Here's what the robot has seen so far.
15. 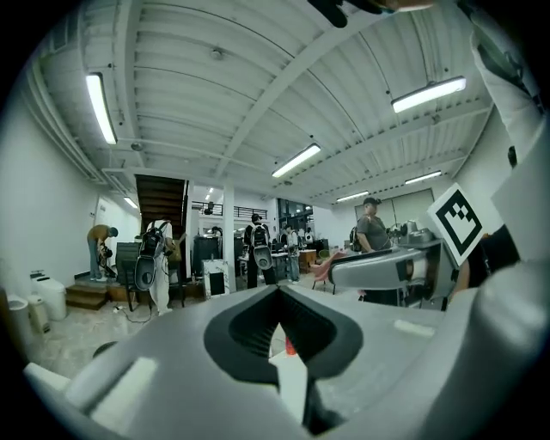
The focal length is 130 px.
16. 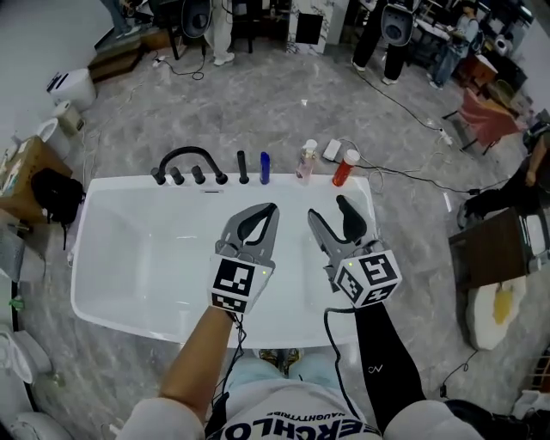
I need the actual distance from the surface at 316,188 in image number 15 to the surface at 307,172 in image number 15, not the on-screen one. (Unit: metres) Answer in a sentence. I'd say 1.3 m.
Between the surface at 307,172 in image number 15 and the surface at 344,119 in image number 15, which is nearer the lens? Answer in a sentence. It looks like the surface at 344,119 in image number 15 is nearer.
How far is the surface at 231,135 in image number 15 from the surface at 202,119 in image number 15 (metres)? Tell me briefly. About 0.5 m apart.
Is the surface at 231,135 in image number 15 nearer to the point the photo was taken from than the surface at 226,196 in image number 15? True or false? true
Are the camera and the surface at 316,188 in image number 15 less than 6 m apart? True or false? true
